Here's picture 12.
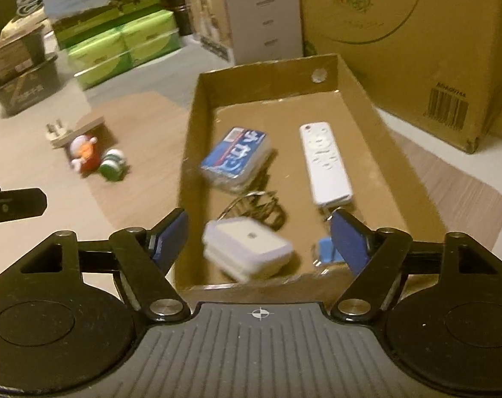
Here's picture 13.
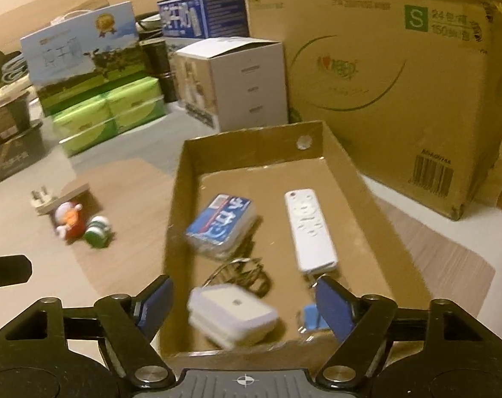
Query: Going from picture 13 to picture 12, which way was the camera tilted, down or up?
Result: down
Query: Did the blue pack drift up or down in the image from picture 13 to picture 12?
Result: up
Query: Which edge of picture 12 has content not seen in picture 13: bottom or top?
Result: bottom
